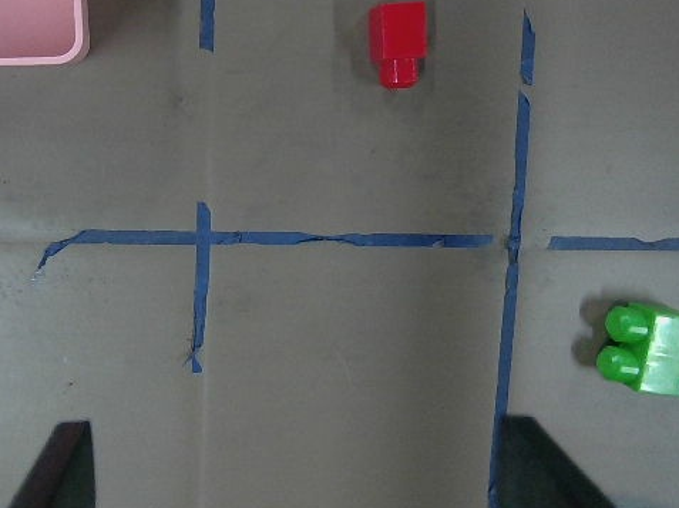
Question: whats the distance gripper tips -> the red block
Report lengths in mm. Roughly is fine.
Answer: Approximately 344 mm

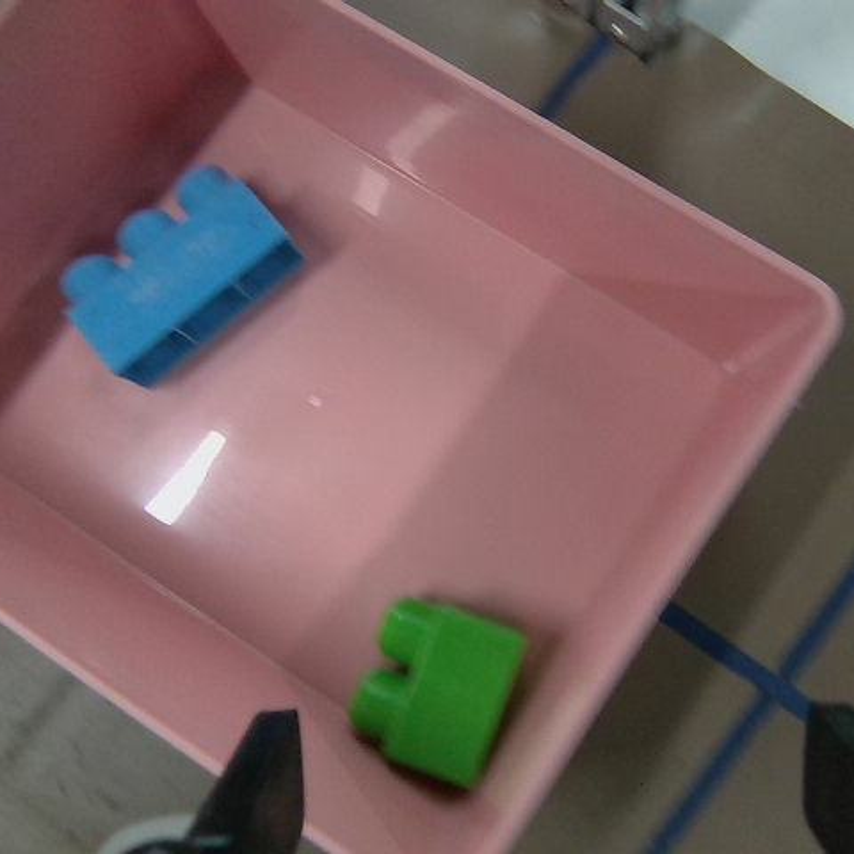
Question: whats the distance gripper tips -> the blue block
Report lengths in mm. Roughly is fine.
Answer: Approximately 267 mm

